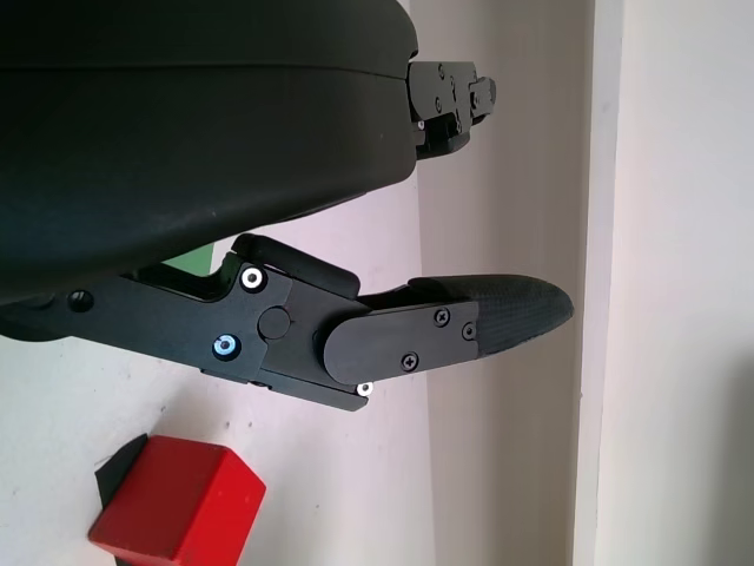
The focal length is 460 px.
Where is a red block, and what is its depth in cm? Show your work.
Position in the image: (184, 507)
Opposite edges: (126, 478), (244, 541)
Size in the image = sqrt((244 - 126)**2 + (541 - 478)**2) = 134 px
Actual size ~ 6.1 cm
Depth = focal length * actual size / size in the image = 460 * 6.1 / 134 = 20.9 cm
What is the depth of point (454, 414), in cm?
70.2
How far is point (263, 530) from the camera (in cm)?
29.9
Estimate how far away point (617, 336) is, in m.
0.634
